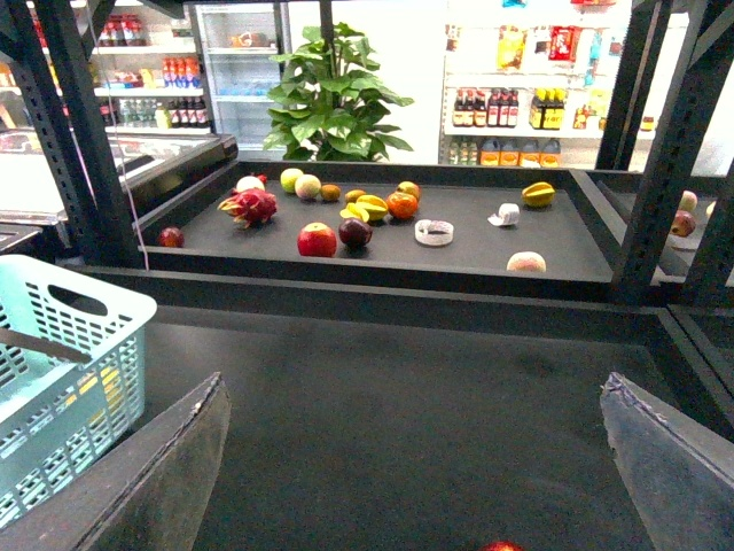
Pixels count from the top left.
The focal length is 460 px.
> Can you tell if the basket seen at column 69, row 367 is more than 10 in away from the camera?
yes
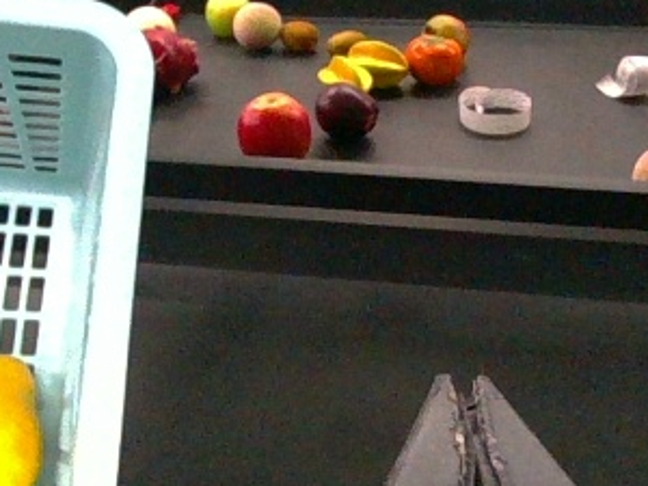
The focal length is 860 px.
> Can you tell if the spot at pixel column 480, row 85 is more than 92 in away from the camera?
no
